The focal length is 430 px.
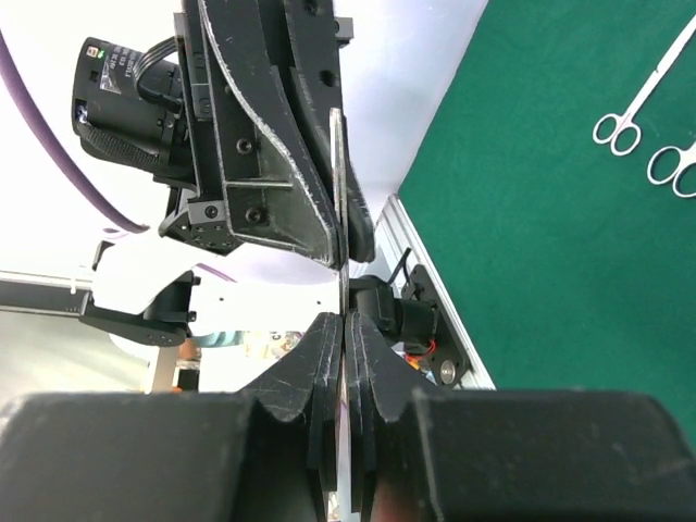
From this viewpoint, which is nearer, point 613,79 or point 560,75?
point 613,79

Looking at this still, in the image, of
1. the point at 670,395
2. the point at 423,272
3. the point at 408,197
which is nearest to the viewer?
the point at 670,395

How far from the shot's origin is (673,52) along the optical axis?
0.354m

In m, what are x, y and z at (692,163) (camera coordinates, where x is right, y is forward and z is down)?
(0.267, 0.327, -0.074)

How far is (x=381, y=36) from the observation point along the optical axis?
2.118ft

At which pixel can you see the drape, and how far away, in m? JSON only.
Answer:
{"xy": [566, 218], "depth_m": 0.432}

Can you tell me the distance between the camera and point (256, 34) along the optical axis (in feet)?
0.537

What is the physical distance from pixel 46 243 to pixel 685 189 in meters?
0.916

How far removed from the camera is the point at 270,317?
21.04 inches

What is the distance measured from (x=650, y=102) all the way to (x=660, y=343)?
205mm

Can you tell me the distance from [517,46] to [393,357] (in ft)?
1.888

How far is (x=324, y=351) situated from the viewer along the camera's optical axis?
0.102 metres

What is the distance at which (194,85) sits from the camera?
0.584ft

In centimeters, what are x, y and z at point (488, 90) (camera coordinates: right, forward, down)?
(19.7, 58.6, -23.2)

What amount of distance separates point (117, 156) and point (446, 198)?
48.4 centimetres

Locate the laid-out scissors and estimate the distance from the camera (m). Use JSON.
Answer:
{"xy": [641, 97], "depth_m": 0.374}

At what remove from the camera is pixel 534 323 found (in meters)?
0.449

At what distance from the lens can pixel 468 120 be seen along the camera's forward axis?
0.620 m

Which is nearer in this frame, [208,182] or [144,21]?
[208,182]
